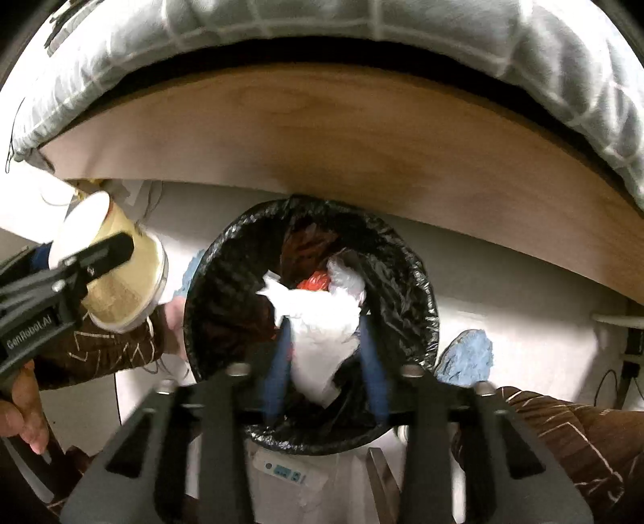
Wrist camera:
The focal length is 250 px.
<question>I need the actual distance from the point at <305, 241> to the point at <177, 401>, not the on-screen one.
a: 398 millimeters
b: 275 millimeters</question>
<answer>b</answer>
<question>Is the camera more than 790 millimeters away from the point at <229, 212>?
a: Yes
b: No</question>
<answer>b</answer>
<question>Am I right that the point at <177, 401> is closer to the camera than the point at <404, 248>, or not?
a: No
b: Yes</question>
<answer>b</answer>
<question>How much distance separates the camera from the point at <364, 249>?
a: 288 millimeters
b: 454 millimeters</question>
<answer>a</answer>
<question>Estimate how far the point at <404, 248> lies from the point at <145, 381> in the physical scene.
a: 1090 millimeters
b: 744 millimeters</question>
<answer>b</answer>
